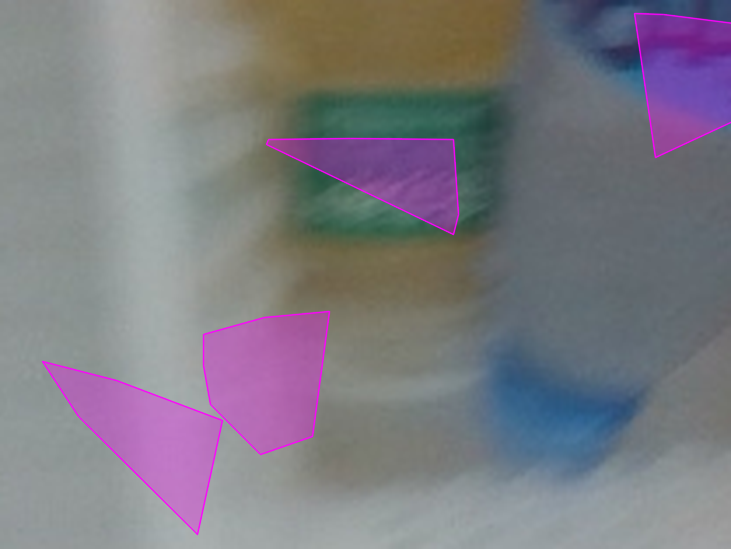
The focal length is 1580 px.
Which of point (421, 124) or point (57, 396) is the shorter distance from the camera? Point (421, 124)
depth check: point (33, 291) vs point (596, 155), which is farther Point (33, 291)
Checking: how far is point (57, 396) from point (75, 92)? 6.7 centimetres
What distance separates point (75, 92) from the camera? 34.4 centimetres
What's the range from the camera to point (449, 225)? 30.8 centimetres
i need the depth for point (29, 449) 35.4 centimetres
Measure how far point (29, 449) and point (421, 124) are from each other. 12.1 centimetres
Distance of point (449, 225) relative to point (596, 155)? 5.3 centimetres
